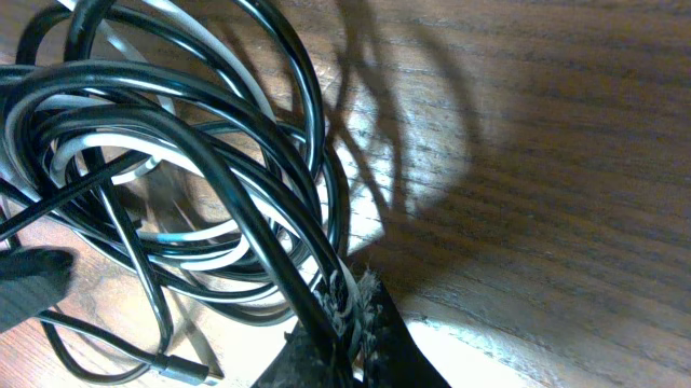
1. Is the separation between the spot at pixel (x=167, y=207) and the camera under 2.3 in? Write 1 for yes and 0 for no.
0
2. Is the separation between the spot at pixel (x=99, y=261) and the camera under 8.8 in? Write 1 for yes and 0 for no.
1
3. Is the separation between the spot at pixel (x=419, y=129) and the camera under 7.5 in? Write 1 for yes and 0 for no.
1
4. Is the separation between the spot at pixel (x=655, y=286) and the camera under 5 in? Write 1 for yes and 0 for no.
1
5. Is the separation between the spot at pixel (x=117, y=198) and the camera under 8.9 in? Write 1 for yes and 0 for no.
1
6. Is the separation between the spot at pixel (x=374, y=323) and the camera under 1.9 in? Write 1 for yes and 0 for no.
0
